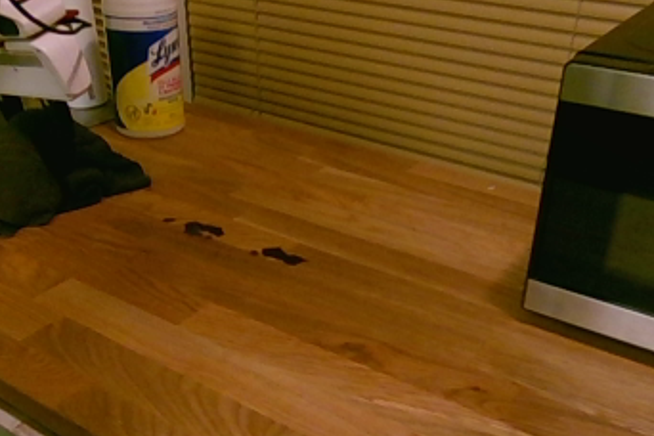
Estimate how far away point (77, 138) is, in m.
0.916
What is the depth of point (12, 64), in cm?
85.0
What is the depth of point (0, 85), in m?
0.885
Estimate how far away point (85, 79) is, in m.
0.839
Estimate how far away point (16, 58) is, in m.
0.843
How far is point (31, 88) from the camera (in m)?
0.859
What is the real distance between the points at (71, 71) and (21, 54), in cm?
6.3
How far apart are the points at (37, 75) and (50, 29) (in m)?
0.056
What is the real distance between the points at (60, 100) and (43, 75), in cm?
4.0
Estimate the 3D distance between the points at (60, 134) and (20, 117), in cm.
7.5
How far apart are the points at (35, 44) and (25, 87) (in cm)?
7.9
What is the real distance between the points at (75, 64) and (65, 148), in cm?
12.0
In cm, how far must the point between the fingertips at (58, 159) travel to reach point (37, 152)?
3.5
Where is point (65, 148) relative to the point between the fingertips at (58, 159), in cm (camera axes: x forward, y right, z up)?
-4.4, 2.3, 0.7
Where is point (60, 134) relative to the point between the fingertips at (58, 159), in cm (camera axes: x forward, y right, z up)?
-5.5, 2.0, 2.1
